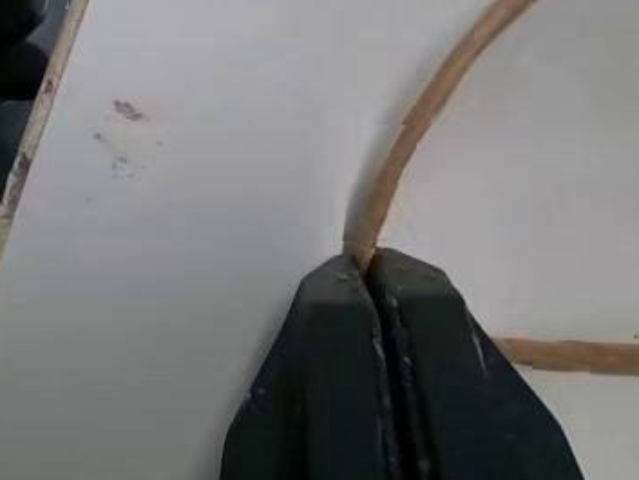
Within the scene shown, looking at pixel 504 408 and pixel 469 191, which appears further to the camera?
pixel 469 191

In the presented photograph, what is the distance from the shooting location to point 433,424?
0.211 feet

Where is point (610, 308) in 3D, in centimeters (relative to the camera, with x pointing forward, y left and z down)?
(10.7, -4.3, 1.0)

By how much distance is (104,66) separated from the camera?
9.6 centimetres

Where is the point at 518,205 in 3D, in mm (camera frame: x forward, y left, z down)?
(111, -31, -5)

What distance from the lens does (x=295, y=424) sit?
0.07m

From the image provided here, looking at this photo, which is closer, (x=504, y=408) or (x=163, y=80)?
(x=504, y=408)

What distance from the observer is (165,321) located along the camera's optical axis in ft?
0.32

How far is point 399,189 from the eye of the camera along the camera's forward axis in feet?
0.34

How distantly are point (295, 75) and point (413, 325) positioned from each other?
0.05m

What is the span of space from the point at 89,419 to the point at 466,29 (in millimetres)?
78

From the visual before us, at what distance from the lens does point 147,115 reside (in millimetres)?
97

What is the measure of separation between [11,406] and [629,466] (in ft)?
0.28

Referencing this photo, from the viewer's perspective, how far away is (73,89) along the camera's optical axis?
94 millimetres

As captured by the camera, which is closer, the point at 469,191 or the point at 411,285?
the point at 411,285

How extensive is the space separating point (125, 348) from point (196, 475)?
1.9cm

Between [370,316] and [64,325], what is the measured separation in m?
0.04

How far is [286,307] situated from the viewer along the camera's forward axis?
0.329 ft

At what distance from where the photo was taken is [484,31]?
109 mm

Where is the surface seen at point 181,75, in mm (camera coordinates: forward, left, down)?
(99, 19, -23)
